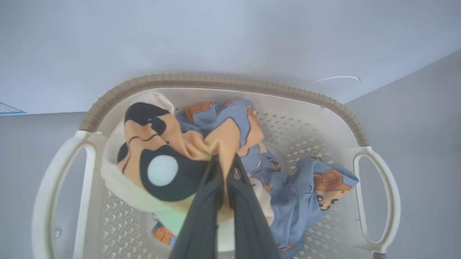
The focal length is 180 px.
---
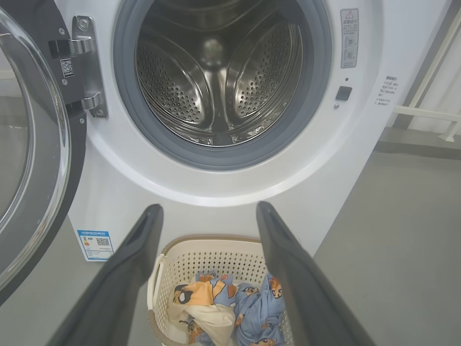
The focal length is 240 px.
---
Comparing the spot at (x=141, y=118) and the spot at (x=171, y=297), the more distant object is the spot at (x=171, y=297).
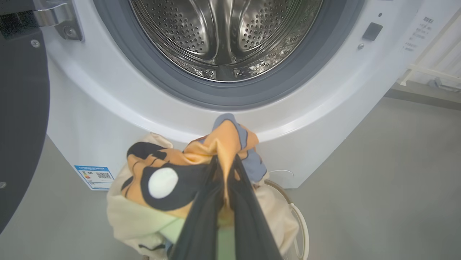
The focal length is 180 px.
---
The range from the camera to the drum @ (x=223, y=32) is 0.490 m.
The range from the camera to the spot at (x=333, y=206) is 0.534 m.
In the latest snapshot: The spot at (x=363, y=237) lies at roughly 0.483 m from the camera.
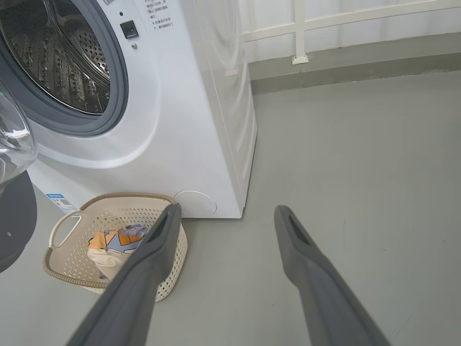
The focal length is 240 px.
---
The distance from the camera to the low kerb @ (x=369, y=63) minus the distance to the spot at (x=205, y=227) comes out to 0.338 m.
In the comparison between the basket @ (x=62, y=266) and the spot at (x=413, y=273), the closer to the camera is the spot at (x=413, y=273).
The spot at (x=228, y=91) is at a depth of 0.482 m.
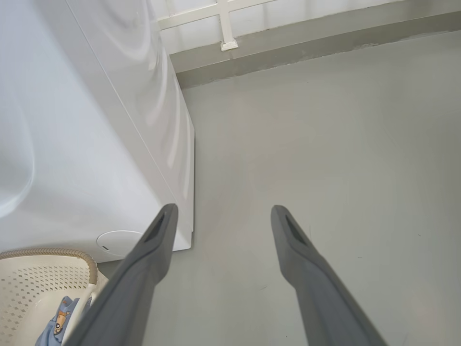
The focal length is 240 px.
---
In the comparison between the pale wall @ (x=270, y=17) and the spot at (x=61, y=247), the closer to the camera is the spot at (x=61, y=247).
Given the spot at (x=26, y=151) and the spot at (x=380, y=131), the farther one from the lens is the spot at (x=380, y=131).
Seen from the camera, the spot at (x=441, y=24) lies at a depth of 0.849 m.
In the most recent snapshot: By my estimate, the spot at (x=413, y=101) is 0.648 m from the camera.
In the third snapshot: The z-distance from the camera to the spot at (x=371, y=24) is 0.234 m.
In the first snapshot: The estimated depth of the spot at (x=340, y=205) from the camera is 0.210 m.
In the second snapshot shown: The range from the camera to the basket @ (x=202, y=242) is 0.522 m.
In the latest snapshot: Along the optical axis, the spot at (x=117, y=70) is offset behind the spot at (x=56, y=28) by 0.091 m.
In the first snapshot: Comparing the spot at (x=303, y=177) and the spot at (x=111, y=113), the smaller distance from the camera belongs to the spot at (x=111, y=113).
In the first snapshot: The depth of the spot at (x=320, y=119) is 0.207 m.
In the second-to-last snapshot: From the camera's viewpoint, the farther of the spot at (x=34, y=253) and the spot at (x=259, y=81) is the spot at (x=259, y=81).
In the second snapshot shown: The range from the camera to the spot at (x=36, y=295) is 0.473 m.
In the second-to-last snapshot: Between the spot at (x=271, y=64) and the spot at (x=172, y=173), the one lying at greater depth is the spot at (x=271, y=64).
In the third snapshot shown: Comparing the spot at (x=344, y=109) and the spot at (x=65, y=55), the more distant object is the spot at (x=344, y=109).
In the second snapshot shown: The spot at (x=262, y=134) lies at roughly 0.444 m from the camera.
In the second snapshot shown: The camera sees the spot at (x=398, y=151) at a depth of 1.326 m.
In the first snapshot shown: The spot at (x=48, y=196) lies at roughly 0.110 m from the camera.
